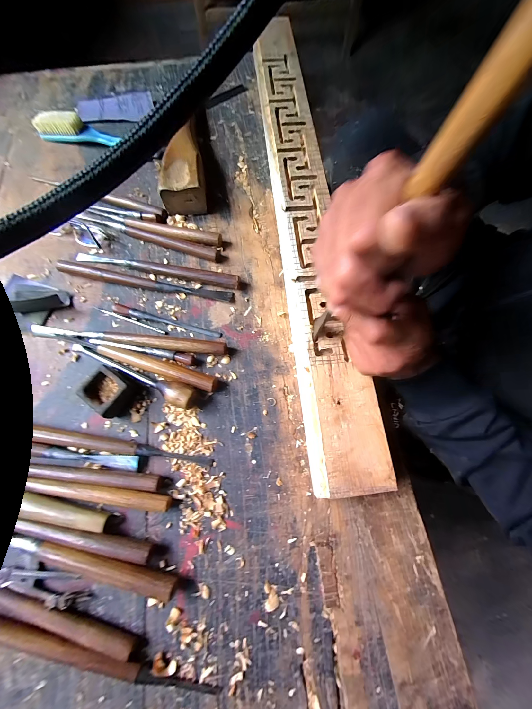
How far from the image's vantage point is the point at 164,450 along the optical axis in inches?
11.23

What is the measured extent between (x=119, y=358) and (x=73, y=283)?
0.154 meters

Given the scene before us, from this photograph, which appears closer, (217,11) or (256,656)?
(256,656)

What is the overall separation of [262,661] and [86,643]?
0.545 feet

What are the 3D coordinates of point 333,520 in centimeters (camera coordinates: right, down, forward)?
(7.3, 18.0, 26.1)

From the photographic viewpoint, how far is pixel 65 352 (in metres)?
0.324

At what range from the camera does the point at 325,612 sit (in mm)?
240

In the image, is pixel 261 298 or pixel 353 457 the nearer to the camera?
pixel 353 457

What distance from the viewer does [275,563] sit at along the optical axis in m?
0.252

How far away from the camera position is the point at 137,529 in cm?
26.5

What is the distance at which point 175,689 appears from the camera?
227 millimetres

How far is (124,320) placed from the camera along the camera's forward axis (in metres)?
0.336

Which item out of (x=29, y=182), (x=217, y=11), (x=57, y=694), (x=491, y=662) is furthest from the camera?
(x=217, y=11)

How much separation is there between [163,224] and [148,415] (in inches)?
11.26

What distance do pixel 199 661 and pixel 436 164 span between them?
422 millimetres

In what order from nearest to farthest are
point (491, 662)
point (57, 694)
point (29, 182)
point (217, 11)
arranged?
point (57, 694)
point (29, 182)
point (491, 662)
point (217, 11)

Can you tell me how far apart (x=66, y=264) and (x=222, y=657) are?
0.500 meters

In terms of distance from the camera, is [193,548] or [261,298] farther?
[261,298]

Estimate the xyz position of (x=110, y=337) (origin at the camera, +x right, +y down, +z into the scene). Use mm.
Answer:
(-205, -22, 319)

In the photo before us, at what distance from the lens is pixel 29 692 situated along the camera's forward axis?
0.225m

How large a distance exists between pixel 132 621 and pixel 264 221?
519 millimetres

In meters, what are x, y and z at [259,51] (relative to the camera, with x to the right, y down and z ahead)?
(-0.012, -0.598, 0.478)

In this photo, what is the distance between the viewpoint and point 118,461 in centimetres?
27.6
